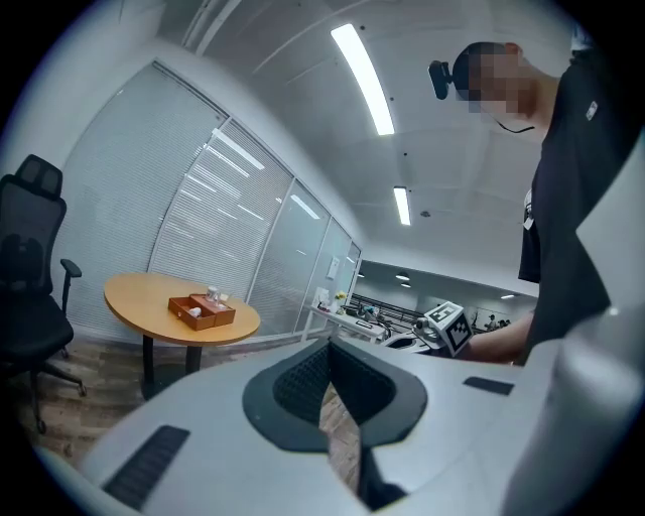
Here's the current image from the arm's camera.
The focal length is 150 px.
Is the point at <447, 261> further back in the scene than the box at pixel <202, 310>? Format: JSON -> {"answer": true}
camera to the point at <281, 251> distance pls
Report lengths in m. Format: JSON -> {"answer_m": 2.06}
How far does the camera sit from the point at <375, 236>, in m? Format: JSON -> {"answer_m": 4.45}
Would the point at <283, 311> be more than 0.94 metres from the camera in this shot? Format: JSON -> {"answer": true}
